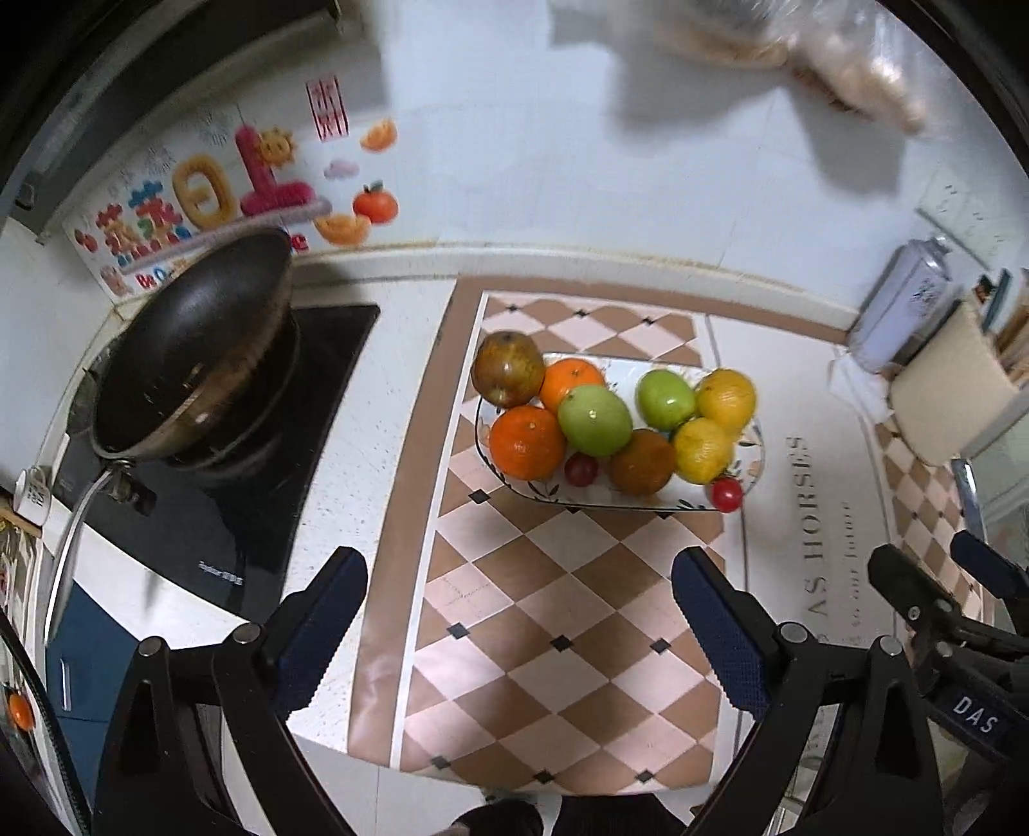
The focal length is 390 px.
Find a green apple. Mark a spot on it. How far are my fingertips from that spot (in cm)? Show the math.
Where the fingertips would meet: pixel (516, 538), depth ≈ 13.1 cm
Green apple: pixel (595, 419), depth ≈ 29.1 cm
Ahead = object depth − fingertip depth = 29.1 − 13.1 = 16.0 cm
Right of the fingertips ≈ 5.9 cm
Down from the fingertips ≈ -4.7 cm
Total distance = √(ahead² + right² + down²) = √(16.0² + 5.9² + (-4.7)²) = 17.7 cm
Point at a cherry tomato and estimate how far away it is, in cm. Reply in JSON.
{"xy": [580, 468], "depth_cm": 31.9}
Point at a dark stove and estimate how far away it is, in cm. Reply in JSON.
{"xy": [219, 532], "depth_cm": 32.1}
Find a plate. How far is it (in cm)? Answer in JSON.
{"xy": [623, 375], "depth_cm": 38.4}
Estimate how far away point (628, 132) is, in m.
0.30
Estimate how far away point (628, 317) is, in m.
0.45
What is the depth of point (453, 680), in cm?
26.8
